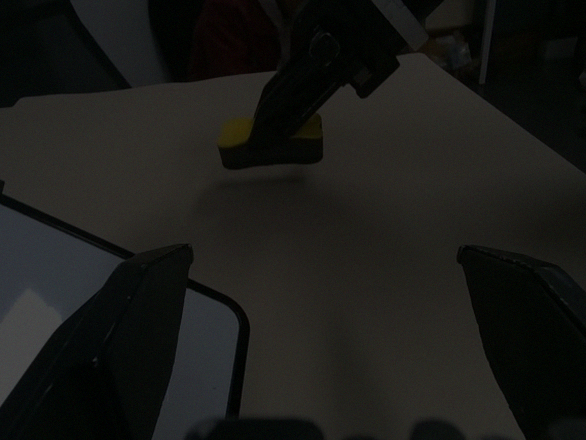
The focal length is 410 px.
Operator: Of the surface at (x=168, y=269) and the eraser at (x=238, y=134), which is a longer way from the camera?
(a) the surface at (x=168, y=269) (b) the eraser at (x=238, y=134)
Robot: b
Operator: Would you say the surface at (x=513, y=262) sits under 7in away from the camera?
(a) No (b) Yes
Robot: b
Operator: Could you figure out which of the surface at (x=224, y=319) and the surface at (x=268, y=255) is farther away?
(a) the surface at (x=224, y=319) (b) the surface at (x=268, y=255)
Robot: b
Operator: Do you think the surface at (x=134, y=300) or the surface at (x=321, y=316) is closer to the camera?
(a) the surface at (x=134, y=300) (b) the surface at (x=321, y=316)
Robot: a
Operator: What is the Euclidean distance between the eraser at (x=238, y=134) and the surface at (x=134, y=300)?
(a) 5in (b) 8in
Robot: b
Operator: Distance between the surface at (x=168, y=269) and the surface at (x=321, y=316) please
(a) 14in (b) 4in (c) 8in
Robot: b
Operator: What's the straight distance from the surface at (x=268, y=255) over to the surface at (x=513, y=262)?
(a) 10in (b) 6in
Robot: b
